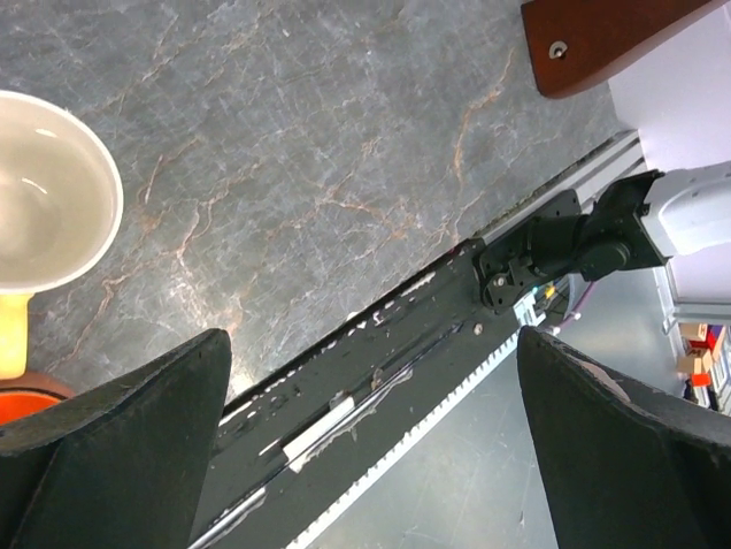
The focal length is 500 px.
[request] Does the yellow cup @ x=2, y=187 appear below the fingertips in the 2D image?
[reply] No.
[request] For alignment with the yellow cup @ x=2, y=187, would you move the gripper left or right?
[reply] Left.
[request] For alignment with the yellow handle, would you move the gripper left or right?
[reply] Left.
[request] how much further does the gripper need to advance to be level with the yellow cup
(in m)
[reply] 0.130 m.
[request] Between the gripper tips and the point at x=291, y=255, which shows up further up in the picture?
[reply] The point at x=291, y=255.
